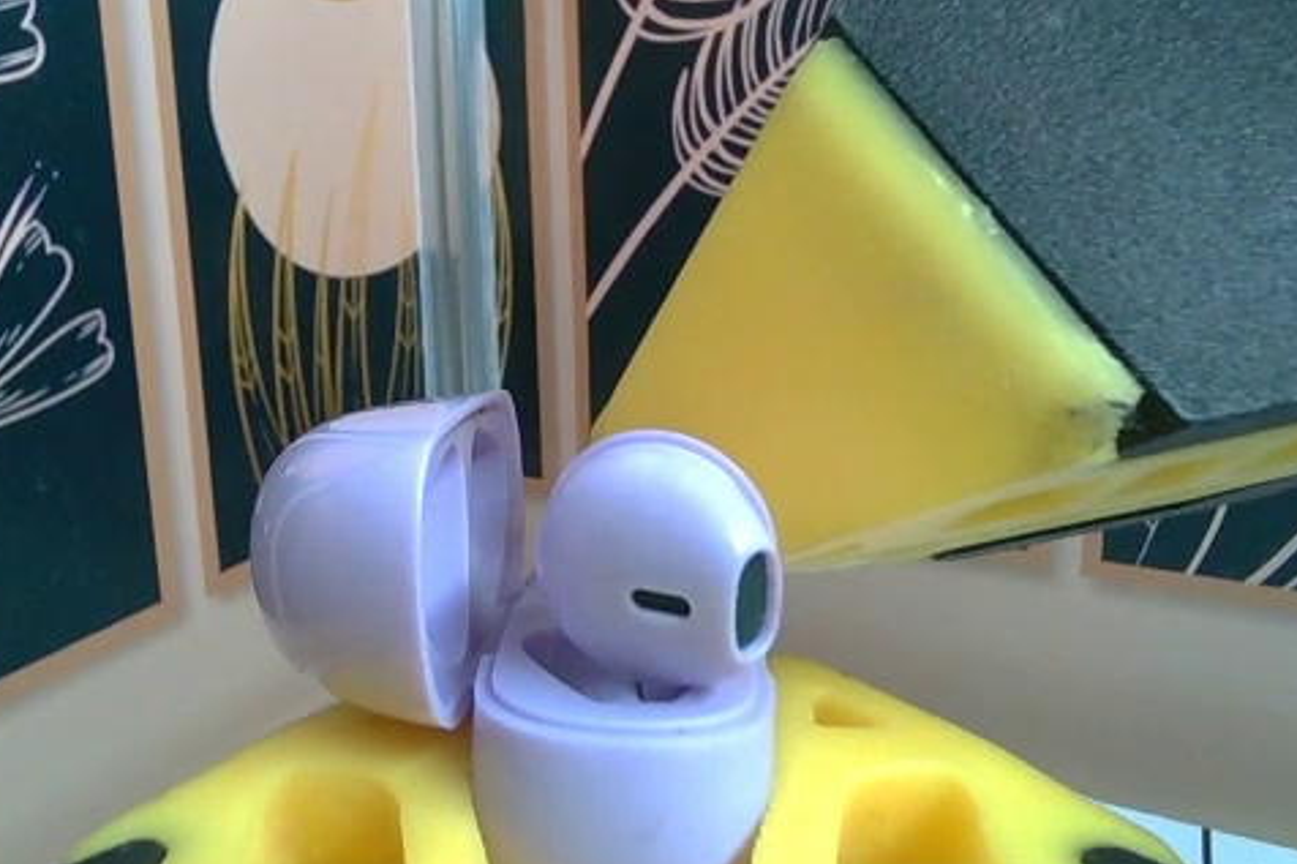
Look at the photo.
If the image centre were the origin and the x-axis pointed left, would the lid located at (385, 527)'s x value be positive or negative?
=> Positive.
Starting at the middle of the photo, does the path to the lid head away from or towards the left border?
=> Towards.
